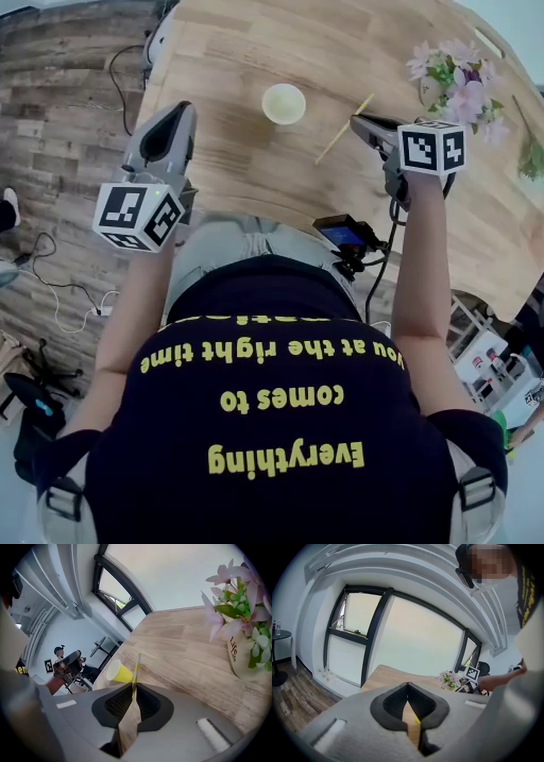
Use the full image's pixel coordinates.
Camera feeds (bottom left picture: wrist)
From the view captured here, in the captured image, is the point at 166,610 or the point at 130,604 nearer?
the point at 166,610

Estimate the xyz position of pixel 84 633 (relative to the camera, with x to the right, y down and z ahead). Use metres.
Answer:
(-1.844, -0.647, 1.913)

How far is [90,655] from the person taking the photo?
5.703 feet

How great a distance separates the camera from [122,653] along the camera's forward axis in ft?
1.293

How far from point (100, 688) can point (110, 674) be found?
0.212 metres

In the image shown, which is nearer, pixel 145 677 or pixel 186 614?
pixel 145 677

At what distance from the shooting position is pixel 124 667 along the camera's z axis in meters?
0.211

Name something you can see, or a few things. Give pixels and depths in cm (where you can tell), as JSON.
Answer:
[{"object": "cup", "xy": [119, 672], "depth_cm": 18.0}, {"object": "straw", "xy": [136, 670]}]

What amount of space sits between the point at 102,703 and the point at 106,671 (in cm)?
39.8

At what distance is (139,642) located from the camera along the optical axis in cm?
34.4

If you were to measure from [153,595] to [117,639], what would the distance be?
198.9 centimetres

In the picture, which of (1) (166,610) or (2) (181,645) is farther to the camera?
(1) (166,610)

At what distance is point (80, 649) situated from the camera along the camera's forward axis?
6.420ft

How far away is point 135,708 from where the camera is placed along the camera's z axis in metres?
0.154

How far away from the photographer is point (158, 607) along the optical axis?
29.52 inches

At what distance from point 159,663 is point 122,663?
202 mm

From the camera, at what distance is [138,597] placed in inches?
26.49

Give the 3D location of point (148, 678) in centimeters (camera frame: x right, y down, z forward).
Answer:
(3.9, 8.2, 18.9)
